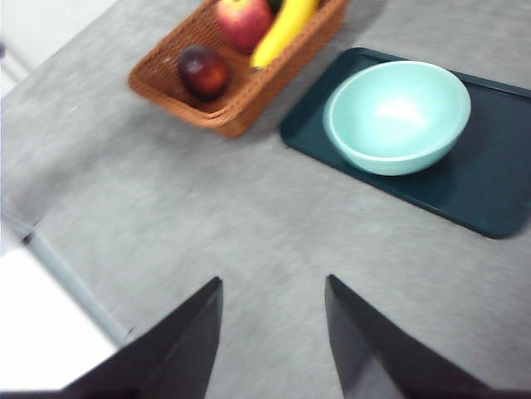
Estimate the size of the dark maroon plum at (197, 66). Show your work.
Physical span ≈ 7.0 cm
Edge pixels: (182, 51), (223, 92)
Span in pixels = √((223 - 182)² + (92 - 51)²) = 58 px
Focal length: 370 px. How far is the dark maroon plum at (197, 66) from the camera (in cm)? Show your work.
Distance from the camera = focal length × physical span / span in pixels = 370 × 7.0 / 58 = 44.7 cm
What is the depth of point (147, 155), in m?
0.487
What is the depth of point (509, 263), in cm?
29.9
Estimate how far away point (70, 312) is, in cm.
39.6
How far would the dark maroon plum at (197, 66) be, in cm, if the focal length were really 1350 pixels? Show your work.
Distance from the camera = focal length × physical span / span in pixels = 1350 × 7.0 / 58 = 162.9 cm
